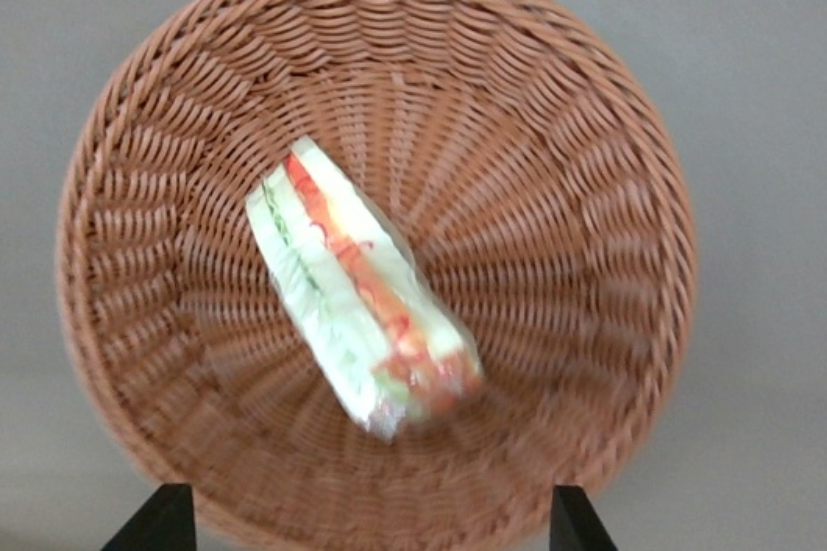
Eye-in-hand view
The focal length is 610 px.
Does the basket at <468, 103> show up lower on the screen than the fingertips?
No.
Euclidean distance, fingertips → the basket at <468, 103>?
0.208 meters.
